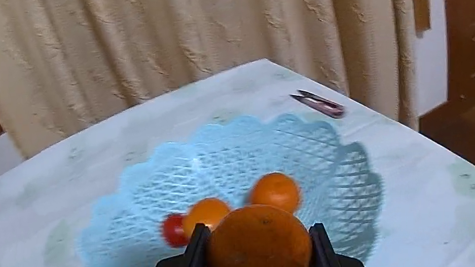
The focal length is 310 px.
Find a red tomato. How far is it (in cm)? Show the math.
Pixel: (174, 235)
Edge pixels: (170, 213), (177, 246)
Size in pixels = sqrt((177 - 170)**2 + (246 - 213)**2) = 34 px
Real size ~ 2.7 cm
Distance from the camera = focal length * real size / size in pixels = 310 * 2.7 / 34 = 24.6 cm
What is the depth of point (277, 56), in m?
0.798
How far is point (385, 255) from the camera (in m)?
0.191
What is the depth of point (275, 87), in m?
0.458
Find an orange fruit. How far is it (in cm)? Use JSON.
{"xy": [258, 251], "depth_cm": 9.8}
